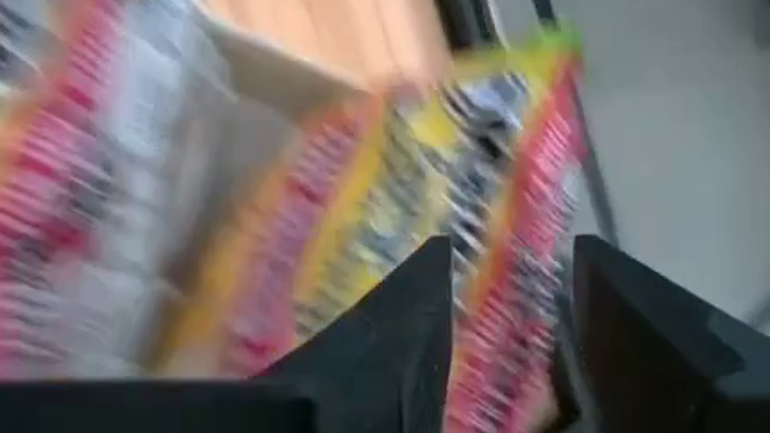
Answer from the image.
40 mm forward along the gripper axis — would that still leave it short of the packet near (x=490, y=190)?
no
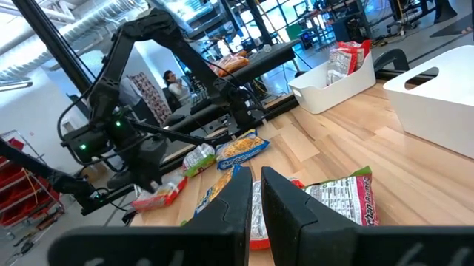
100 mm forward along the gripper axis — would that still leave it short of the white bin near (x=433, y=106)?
yes
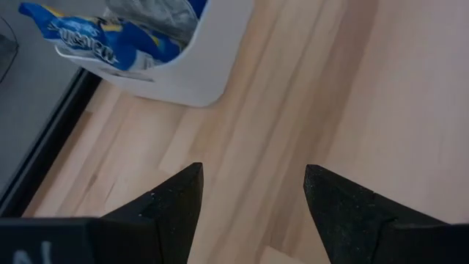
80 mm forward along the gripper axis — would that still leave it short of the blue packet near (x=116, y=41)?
no
